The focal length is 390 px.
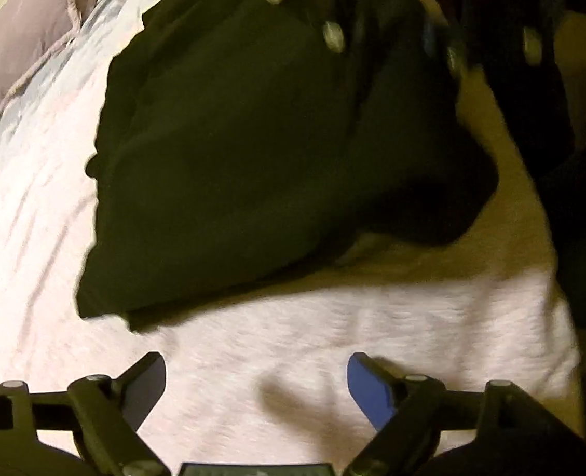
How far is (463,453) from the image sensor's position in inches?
2.39

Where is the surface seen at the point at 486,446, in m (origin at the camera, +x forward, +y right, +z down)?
(0.061, 0.039, 0.039)

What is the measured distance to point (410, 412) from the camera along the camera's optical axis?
0.081m

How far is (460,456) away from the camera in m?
0.060

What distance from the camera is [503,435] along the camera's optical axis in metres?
0.063

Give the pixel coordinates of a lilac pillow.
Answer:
(26, 43)

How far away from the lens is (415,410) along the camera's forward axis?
0.081 meters

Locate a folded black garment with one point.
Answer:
[244, 141]

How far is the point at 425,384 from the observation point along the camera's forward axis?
9.5cm

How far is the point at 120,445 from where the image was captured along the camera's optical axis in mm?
64

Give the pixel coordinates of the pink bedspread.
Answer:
[21, 256]

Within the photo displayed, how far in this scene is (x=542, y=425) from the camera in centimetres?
6.7
